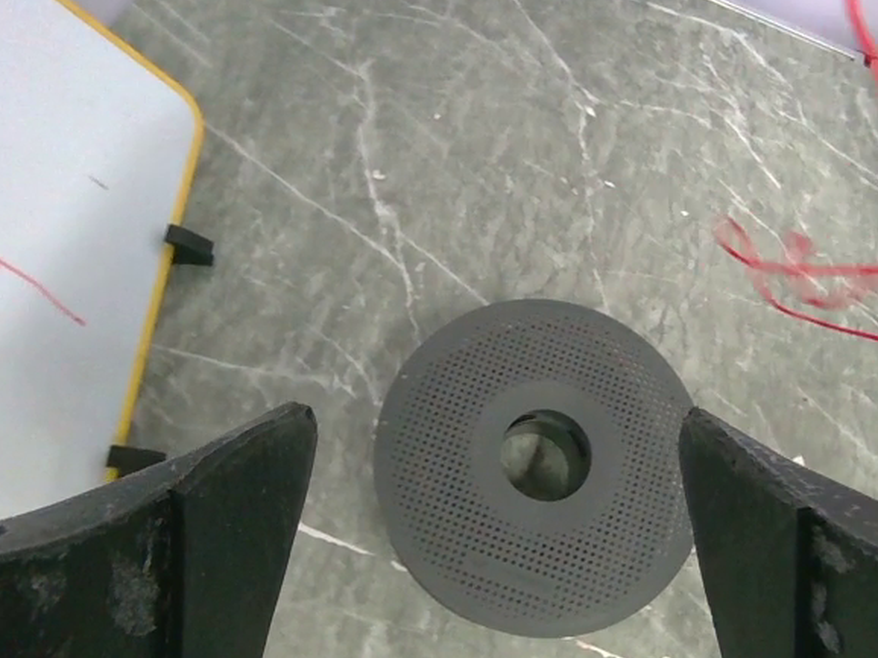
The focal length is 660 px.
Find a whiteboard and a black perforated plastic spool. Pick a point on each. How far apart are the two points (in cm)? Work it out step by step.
Whiteboard: pixel (41, 131), depth ≈ 37.5 cm
Black perforated plastic spool: pixel (538, 567), depth ≈ 36.1 cm
Gap across the image ≈ 37.8 cm
Depth gap = 37.5 - 36.1 = 1.4 cm
Distance = sqrt(gap across the image^2 + depth gap^2) = sqrt(37.8^2 + 1.4^2) = 37.8 cm
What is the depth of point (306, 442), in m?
0.143
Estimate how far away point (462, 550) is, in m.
0.358
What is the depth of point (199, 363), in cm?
44.0
